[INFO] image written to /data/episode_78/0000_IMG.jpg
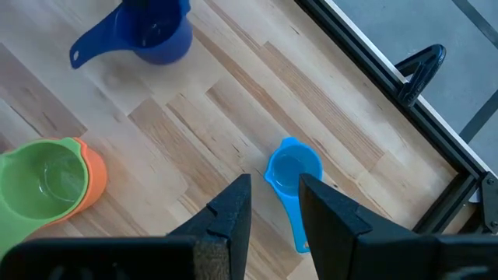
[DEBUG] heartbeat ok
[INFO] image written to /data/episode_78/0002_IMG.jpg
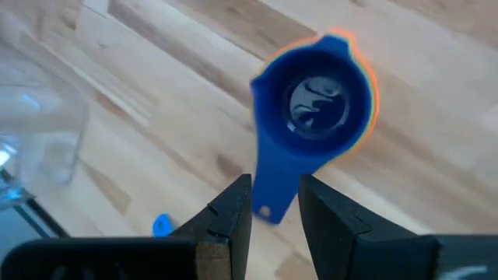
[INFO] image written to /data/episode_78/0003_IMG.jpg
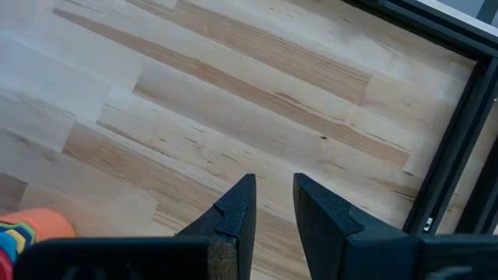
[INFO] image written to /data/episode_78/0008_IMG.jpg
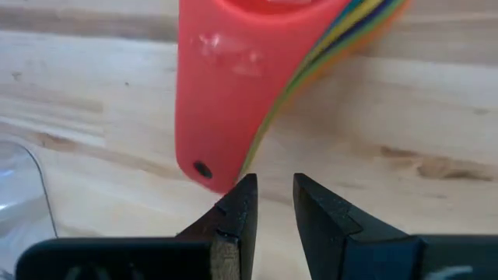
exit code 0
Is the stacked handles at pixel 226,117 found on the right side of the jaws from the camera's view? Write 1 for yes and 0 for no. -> 0
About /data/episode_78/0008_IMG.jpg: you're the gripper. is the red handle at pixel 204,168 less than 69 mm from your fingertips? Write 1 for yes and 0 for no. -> 1
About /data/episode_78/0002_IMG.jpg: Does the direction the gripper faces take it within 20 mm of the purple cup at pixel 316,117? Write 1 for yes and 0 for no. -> 0
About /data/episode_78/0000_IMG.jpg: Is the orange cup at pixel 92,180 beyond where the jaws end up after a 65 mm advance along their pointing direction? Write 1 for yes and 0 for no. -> 1
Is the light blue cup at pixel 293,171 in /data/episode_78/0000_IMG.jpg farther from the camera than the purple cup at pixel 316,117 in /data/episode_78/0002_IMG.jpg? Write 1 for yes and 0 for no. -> 1
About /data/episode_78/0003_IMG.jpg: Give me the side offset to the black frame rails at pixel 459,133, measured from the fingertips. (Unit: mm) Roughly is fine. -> right: 207 mm
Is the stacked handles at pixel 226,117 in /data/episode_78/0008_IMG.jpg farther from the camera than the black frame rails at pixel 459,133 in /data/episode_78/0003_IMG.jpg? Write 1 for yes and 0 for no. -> 0
